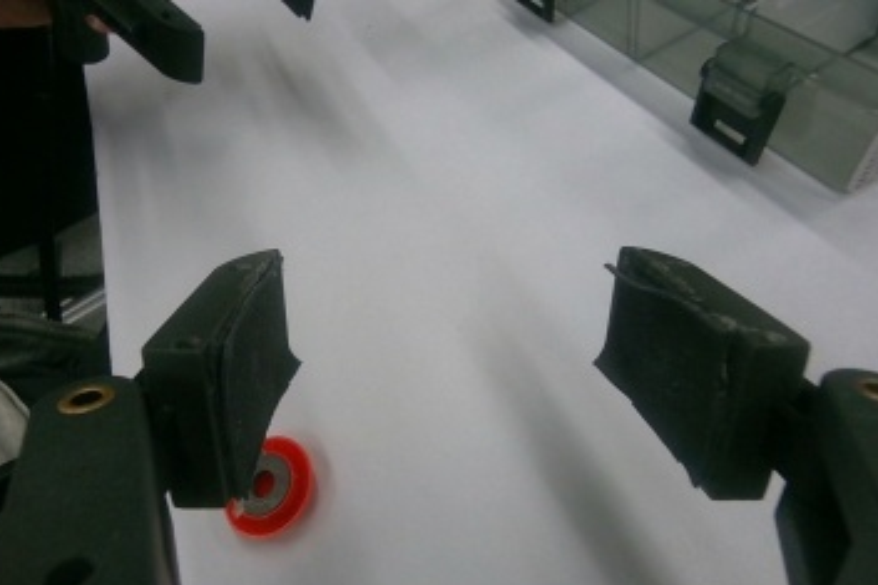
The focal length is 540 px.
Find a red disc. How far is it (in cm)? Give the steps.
Position in the image: (262, 516)
Edge pixels: (249, 535), (300, 450)
Apparent span = sqrt((300 - 249)**2 + (535 - 450)**2) = 99 px
Real span ~ 2.7 cm
Distance from the camera = focal length * real span / apparent span = 540 * 2.7 / 99 = 14.7 cm
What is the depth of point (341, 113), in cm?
26.0
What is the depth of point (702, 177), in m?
0.179
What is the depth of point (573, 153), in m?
0.202
